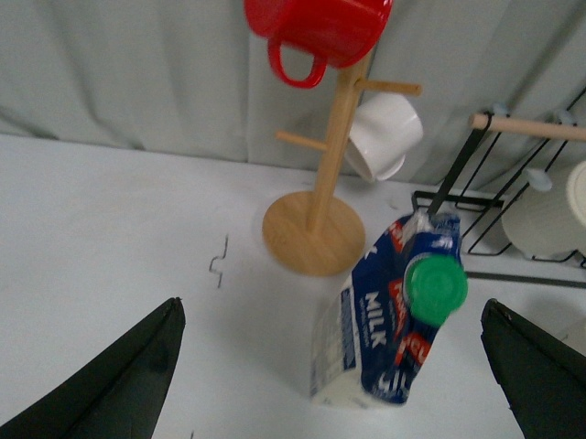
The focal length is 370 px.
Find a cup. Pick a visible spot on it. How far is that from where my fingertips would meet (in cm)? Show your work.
Where the fingertips would meet: at (325, 302), depth ≈ 10.2 cm
Cup: at (387, 128), depth ≈ 33.7 cm
Ahead = object depth - fingertip depth = 33.7 - 10.2 = 23.5 cm
Right of the fingertips ≈ 7.9 cm
Down from the fingertips ≈ -11.1 cm
Total distance = sqrt(ahead^2 + right^2 + down^2) = sqrt(23.5^2 + 7.9^2 + (-11.1)^2) = 27.2 cm
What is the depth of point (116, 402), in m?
0.069
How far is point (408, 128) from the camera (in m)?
0.342
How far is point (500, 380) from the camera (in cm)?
9.2
